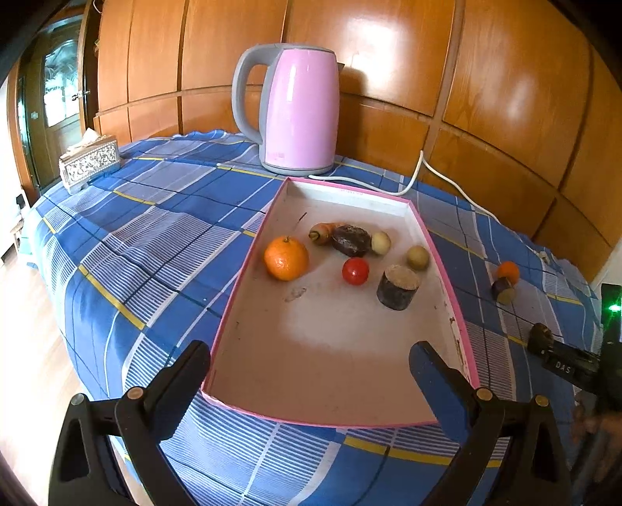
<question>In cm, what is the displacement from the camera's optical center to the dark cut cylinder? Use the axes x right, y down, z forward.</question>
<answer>(7.3, 1.3, 18.6)</answer>
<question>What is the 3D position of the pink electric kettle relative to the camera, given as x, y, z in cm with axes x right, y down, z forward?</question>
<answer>(-1.8, -24.9, 31.4)</answer>
